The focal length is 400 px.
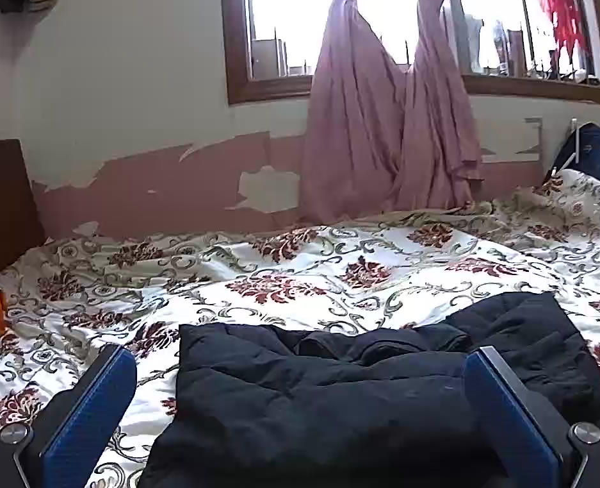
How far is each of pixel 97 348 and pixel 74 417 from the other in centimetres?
68.5

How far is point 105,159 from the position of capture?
53.41 inches

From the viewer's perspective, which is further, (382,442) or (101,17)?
(101,17)

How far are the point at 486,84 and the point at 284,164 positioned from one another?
84.9cm

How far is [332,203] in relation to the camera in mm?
1375

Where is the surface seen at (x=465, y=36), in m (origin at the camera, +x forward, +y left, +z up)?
(1.290, -0.649, 0.807)

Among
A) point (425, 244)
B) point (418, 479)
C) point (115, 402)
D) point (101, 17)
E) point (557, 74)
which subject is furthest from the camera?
point (557, 74)

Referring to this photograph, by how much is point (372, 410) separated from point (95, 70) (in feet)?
4.95

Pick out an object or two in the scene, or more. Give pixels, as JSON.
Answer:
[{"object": "bed", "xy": [307, 265]}]

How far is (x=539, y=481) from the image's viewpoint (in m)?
0.06

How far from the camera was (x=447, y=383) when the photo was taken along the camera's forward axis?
0.977 feet

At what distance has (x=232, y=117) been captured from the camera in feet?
4.39

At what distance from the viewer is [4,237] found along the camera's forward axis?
3.589 feet

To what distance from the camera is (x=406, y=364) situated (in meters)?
0.34

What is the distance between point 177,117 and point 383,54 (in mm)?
771

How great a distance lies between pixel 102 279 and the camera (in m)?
1.07

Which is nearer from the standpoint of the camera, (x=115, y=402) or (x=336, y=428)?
(x=115, y=402)

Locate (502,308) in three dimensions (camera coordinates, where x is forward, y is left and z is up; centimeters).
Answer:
(50.4, -28.7, -9.2)
